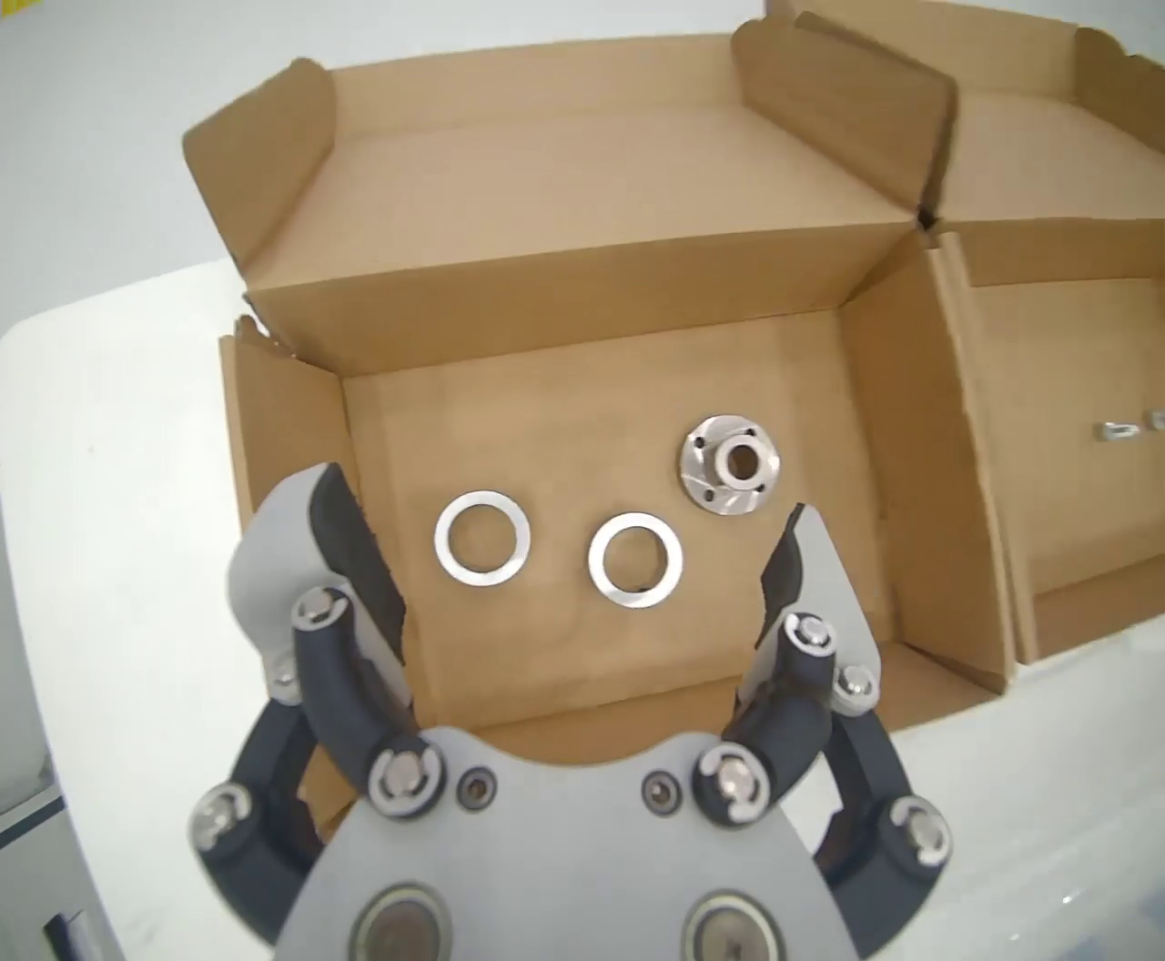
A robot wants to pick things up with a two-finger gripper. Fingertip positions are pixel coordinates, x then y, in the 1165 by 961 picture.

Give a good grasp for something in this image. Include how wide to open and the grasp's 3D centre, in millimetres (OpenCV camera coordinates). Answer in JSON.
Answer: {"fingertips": [[599, 614], [664, 501]], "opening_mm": 71, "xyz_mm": [35, 39, 239]}

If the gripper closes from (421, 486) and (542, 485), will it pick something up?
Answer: No

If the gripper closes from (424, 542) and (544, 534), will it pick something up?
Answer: Yes

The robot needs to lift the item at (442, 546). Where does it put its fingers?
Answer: [[456, 478], [513, 596]]

